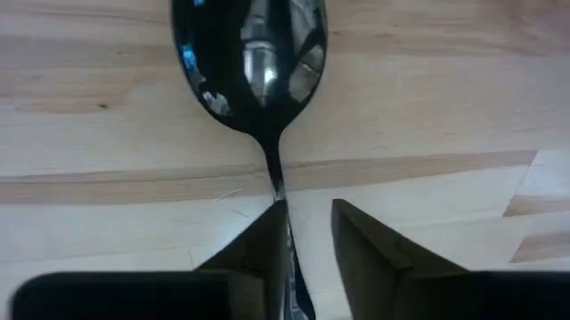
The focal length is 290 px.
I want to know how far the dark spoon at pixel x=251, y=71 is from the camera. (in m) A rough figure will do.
0.09
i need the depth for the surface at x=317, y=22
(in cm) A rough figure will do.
9
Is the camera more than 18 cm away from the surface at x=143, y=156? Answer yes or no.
No.
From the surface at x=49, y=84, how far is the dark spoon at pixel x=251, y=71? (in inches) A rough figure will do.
3
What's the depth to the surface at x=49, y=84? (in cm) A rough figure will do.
9
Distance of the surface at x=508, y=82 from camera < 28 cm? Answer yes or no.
Yes.
